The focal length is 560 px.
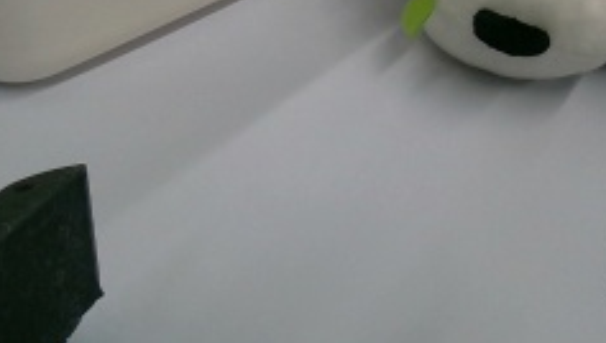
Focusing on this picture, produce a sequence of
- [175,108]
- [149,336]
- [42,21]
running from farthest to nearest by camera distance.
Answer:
[175,108] > [42,21] > [149,336]

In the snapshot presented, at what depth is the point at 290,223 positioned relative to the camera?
24.3 cm

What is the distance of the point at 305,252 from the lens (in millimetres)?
235

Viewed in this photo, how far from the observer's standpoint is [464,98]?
0.320 m

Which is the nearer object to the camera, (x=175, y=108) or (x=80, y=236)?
(x=80, y=236)

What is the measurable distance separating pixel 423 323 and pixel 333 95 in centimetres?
13.6

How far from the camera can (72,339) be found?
0.641ft

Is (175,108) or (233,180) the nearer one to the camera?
(233,180)

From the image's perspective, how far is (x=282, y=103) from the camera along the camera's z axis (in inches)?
11.65

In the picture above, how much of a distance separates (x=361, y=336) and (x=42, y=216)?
157mm

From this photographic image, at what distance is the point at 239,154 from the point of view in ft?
0.876

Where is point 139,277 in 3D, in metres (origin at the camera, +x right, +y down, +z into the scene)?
(-0.063, 0.041, 0.215)

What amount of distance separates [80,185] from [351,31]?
0.285 metres

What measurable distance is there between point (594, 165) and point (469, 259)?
0.108m

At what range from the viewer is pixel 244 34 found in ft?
1.088

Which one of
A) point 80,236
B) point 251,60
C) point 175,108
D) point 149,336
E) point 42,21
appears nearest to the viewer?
point 80,236

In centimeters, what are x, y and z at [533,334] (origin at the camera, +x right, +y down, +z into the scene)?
(9.2, 6.5, 22.4)

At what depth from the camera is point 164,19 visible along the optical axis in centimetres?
31.2

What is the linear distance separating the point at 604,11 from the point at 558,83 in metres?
0.076

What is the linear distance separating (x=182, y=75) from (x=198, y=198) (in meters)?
0.085

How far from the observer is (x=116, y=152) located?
0.841 ft

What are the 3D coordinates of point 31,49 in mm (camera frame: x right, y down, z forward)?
(-126, -56, 255)

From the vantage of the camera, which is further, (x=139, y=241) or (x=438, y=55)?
(x=438, y=55)
